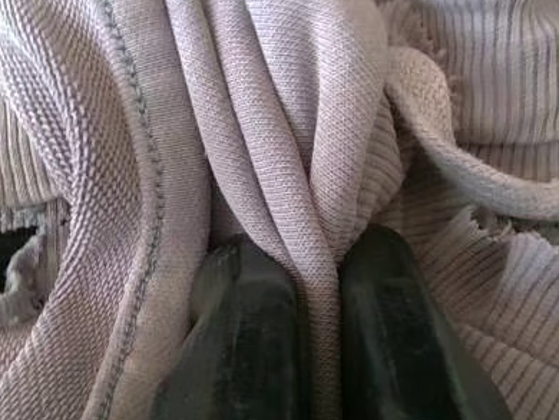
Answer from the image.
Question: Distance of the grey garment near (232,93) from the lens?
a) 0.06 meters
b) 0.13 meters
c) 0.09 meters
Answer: c

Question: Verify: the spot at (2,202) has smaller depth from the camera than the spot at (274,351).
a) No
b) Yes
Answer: a

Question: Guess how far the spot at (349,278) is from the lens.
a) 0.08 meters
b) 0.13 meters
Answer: a

